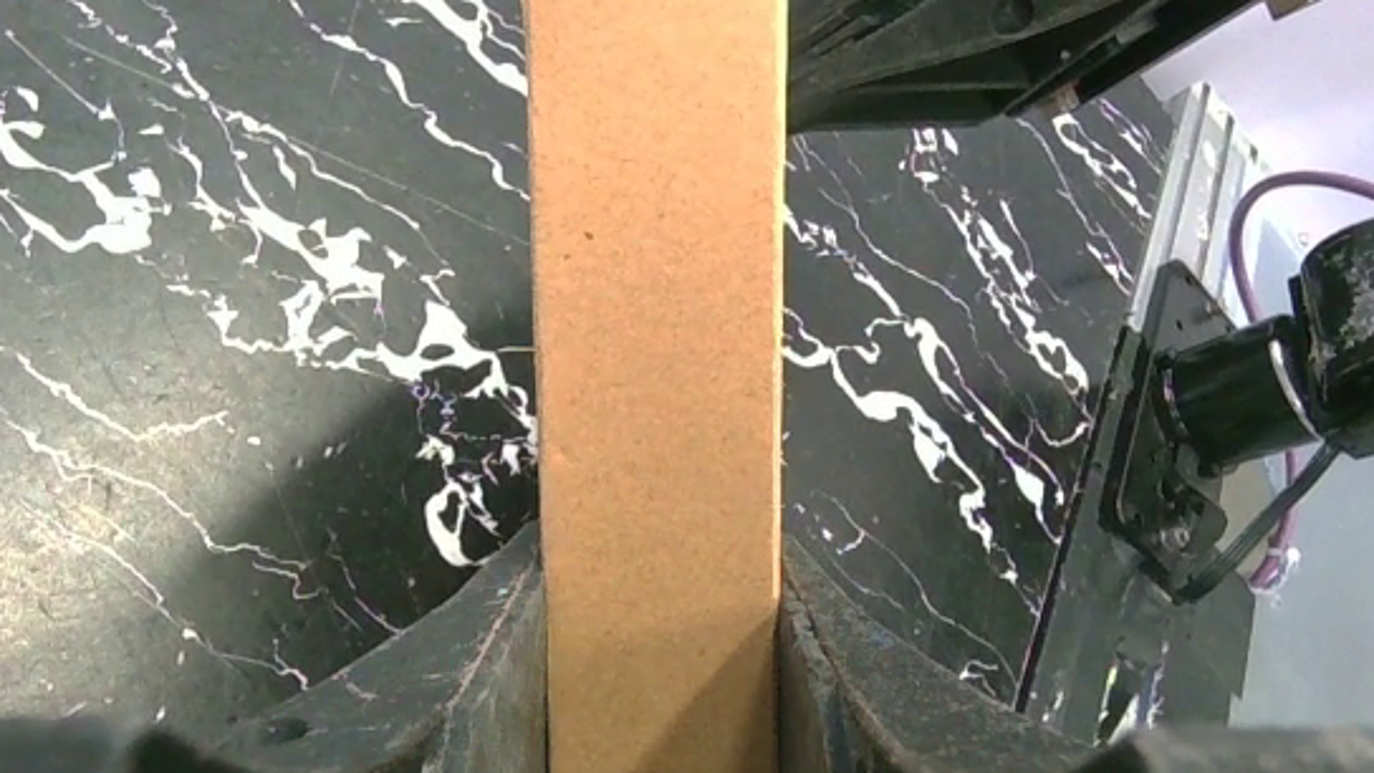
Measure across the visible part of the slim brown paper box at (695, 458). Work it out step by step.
True span: about 2.8 cm
Opposite edges: (541, 458), (779, 458)
Apparent span = 779 - 541 = 238 px
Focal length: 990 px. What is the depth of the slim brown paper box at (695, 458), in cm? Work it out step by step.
Depth = focal length * true span / apparent span = 990 * 2.8 / 238 = 11.6 cm
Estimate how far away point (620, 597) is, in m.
0.118
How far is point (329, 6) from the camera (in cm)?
28.9
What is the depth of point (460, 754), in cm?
8.0
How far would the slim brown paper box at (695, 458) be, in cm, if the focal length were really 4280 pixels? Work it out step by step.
Depth = focal length * true span / apparent span = 4280 * 2.8 / 238 = 50.4 cm
